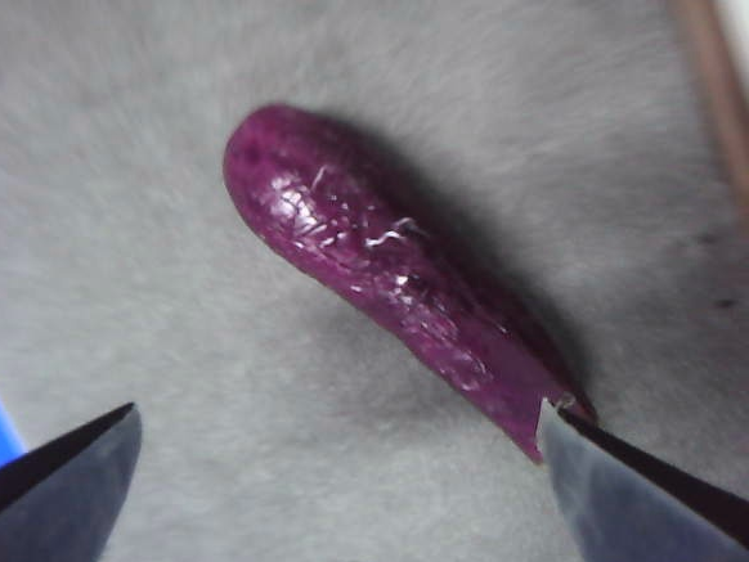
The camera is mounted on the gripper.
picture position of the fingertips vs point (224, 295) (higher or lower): Lower
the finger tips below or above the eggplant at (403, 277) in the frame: Below
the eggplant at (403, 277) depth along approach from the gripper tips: 5 centimeters
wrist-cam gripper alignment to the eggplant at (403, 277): Right by 1 centimeter; up by 2 centimeters
